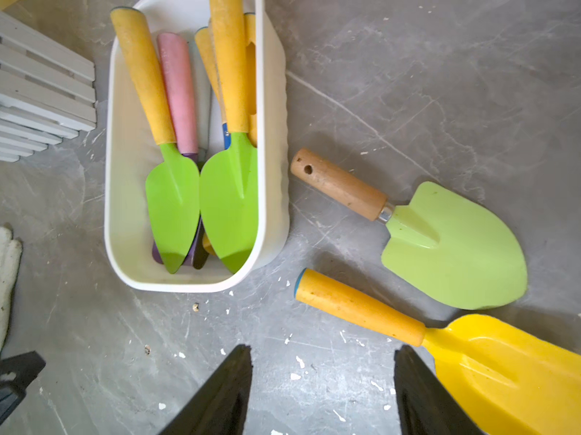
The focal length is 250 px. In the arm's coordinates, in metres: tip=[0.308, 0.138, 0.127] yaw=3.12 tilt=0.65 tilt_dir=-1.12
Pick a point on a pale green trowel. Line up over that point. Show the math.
Pale green trowel: at (452, 249)
Spot straight below the gripper: (358, 303)
Offset right in the picture: about 0.070 m
Offset up in the picture: about 0.039 m
Picture right, in the arm's axes = (cos(yaw), sin(yaw)) = (cos(3.12), sin(3.12)) = (-1.000, 0.022)
Picture up, in the arm's axes = (-sin(yaw), cos(yaw)) = (-0.022, -1.000)
Move = offset right * picture right + offset up * picture up = 0.070 * (-1.000, 0.022) + 0.039 * (-0.022, -1.000) = (-0.071, -0.037) m
Target = tip + move = (0.308, 0.138) + (-0.071, -0.037) = (0.237, 0.101) m
Distance to move = sqrt((-0.071)^2 + (-0.037)^2) = 0.080 m
Lined up before moving (within 0.02 m)? 0.080 >= 0.02, so no
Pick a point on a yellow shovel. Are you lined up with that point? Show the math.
Yellow shovel: at (523, 385)
Spot straight below the gripper: (358, 303)
Offset right in the picture: about 0.106 m
Offset up in the picture: about -0.044 m
Picture right, in the arm's axes = (cos(yaw), sin(yaw)) = (cos(3.12), sin(3.12)) = (-1.000, 0.022)
Picture up, in the arm's axes = (-sin(yaw), cos(yaw)) = (-0.022, -1.000)
Move = offset right * picture right + offset up * picture up = 0.106 * (-1.000, 0.022) + (-0.044) * (-0.022, -1.000) = (-0.105, 0.046) m
Target = tip + move = (0.308, 0.138) + (-0.105, 0.046) = (0.203, 0.184) m
Distance to move = sqrt((-0.105)^2 + 0.046^2) = 0.115 m
Lined up (within 0.02 m)? 0.115 >= 0.02, so no
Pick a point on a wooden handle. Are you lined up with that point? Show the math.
Wooden handle: at (365, 200)
Spot straight below the gripper: (358, 303)
Offset right in the picture: about 0.007 m
Offset up in the picture: about 0.074 m
Picture right, in the arm's axes = (cos(yaw), sin(yaw)) = (cos(3.12), sin(3.12)) = (-1.000, 0.022)
Picture up, in the arm's axes = (-sin(yaw), cos(yaw)) = (-0.022, -1.000)
Move = offset right * picture right + offset up * picture up = 0.007 * (-1.000, 0.022) + 0.074 * (-0.022, -1.000) = (-0.009, -0.074) m
Target = tip + move = (0.308, 0.138) + (-0.009, -0.074) = (0.299, 0.064) m
Distance to move = sqrt((-0.009)^2 + (-0.074)^2) = 0.075 m
Lined up (within 0.02 m)? 0.075 >= 0.02, so no
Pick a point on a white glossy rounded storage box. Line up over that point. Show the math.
White glossy rounded storage box: at (133, 154)
Spot straight below the gripper: (358, 303)
Offset right in the picture: about -0.215 m
Offset up in the picture: about 0.121 m
Picture right, in the arm's axes = (cos(yaw), sin(yaw)) = (cos(3.12), sin(3.12)) = (-1.000, 0.022)
Picture up, in the arm's axes = (-sin(yaw), cos(yaw)) = (-0.022, -1.000)
Move = offset right * picture right + offset up * picture up = -0.215 * (-1.000, 0.022) + 0.121 * (-0.022, -1.000) = (0.212, -0.126) m
Target = tip + move = (0.308, 0.138) + (0.212, -0.126) = (0.520, 0.012) m
Distance to move = sqrt(0.212^2 + (-0.126)^2) = 0.247 m
Lined up before moving (within 0.02 m)? 0.247 >= 0.02, so no
